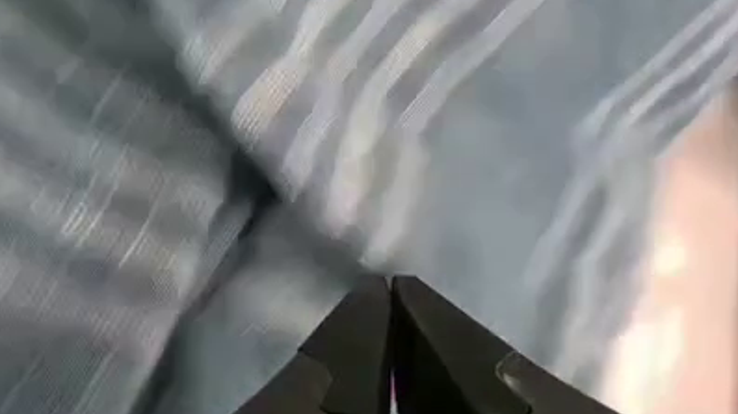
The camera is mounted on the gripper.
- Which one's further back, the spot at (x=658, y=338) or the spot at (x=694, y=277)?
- The spot at (x=694, y=277).
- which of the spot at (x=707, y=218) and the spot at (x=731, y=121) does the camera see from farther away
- The spot at (x=731, y=121).
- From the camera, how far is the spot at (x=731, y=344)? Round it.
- 37 cm.
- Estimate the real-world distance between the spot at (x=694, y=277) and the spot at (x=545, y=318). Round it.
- 20 cm.
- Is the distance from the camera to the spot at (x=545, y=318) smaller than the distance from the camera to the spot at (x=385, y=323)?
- No.
